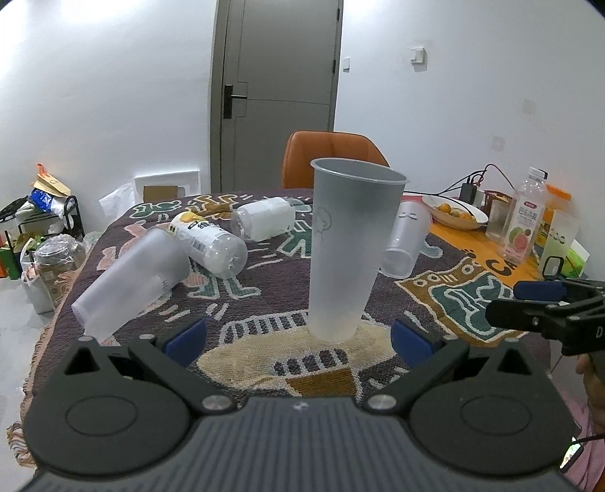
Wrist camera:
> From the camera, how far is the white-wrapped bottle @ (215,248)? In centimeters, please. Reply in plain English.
Seen from the camera, the white-wrapped bottle @ (215,248) lies at a depth of 35.5 cm.
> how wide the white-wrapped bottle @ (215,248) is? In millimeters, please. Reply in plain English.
The white-wrapped bottle @ (215,248) is roughly 57 mm across.
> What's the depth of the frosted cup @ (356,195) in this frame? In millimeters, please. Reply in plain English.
Looking through the camera, the frosted cup @ (356,195) is about 202 mm away.
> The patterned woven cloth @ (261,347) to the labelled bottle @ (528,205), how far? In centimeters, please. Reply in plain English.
Going straight from the patterned woven cloth @ (261,347) to the labelled bottle @ (528,205) covers 58.9 cm.
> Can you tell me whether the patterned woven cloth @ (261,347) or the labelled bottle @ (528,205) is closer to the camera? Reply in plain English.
Out of the patterned woven cloth @ (261,347) and the labelled bottle @ (528,205), closest to the camera is the patterned woven cloth.
